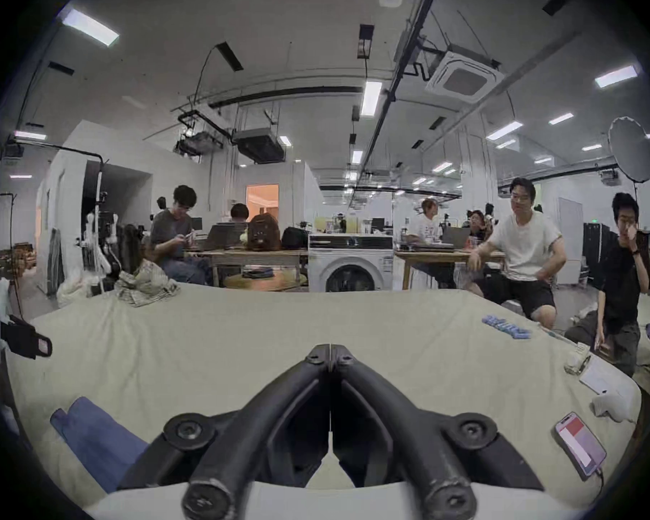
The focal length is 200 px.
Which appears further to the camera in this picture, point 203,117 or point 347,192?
point 347,192

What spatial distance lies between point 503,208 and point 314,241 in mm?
6738

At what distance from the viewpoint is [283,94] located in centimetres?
311.3

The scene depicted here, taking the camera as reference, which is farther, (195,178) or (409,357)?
(195,178)

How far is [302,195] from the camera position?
6143mm

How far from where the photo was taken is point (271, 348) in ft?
1.571

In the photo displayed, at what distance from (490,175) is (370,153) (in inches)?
161.49

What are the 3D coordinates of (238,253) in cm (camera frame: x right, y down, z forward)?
(-59.9, -4.6, 134.3)

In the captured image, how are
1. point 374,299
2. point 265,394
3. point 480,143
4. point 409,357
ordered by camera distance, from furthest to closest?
point 480,143 > point 374,299 > point 409,357 > point 265,394

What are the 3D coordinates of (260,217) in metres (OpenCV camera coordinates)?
(-0.456, -0.300, 1.378)

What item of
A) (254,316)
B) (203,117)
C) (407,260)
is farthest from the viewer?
(203,117)

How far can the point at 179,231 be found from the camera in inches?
60.33

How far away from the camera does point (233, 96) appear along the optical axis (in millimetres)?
4016

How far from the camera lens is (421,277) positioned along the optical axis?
8.260ft

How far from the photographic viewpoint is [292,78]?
10.274 ft

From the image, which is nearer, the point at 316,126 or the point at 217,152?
the point at 217,152

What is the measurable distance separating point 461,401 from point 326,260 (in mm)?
1160

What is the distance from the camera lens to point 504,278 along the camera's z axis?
3.494ft

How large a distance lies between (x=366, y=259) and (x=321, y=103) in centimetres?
620.8

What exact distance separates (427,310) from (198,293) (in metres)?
1.039

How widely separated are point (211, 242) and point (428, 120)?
7.710m

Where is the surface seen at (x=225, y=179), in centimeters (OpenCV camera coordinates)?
(-303.9, -241.7, 543.5)

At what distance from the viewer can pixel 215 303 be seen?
30.46 inches
